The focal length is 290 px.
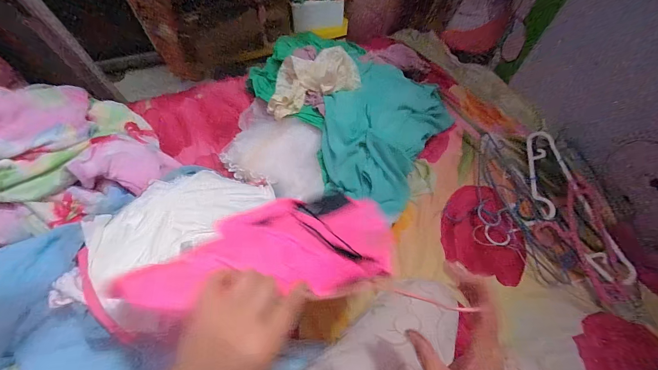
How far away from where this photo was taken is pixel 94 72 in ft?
3.255

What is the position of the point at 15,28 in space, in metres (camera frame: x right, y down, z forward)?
(-0.850, -0.424, 0.773)

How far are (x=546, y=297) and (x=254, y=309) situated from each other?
2.216ft

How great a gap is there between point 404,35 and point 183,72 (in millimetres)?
1298

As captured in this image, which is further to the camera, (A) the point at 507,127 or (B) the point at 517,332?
(A) the point at 507,127

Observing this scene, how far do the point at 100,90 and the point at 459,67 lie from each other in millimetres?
1247

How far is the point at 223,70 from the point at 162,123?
1.120 m

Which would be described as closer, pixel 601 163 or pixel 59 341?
pixel 59 341

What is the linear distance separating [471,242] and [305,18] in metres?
1.604

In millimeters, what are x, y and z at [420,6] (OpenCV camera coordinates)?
(296, -578, 921)

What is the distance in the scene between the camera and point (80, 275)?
44.1cm

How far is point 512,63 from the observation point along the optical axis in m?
0.797

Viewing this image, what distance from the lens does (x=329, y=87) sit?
68.2 centimetres

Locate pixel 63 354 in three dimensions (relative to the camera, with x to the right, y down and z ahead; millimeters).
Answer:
(-415, 265, 446)

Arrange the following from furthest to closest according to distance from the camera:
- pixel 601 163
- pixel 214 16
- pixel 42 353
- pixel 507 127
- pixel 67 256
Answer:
1. pixel 214 16
2. pixel 507 127
3. pixel 601 163
4. pixel 67 256
5. pixel 42 353

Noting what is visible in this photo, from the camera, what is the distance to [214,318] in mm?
217

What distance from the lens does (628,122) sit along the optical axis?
587 mm

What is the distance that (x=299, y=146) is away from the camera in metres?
0.691

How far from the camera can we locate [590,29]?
65.1 centimetres

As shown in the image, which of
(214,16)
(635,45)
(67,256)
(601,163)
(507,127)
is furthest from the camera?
(214,16)

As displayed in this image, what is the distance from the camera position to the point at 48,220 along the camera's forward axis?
0.612 m

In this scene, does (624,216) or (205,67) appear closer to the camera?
(624,216)

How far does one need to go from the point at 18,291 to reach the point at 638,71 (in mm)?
1188
